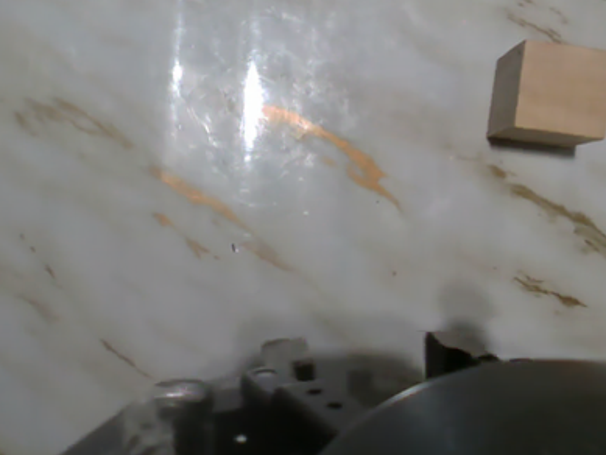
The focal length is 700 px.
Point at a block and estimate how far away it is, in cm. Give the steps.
Position in the image: (552, 92)
Opposite edges: (545, 144), (558, 44)
Size in the image = √((558 − 545)² + (144 − 44)²) = 101 px
True size ≈ 5.7 cm
Distance from the camera = focal length × true size / size in the image = 700 × 5.7 / 101 = 39.5 cm
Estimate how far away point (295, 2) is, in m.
0.44
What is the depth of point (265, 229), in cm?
43.4
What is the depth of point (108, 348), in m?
0.43
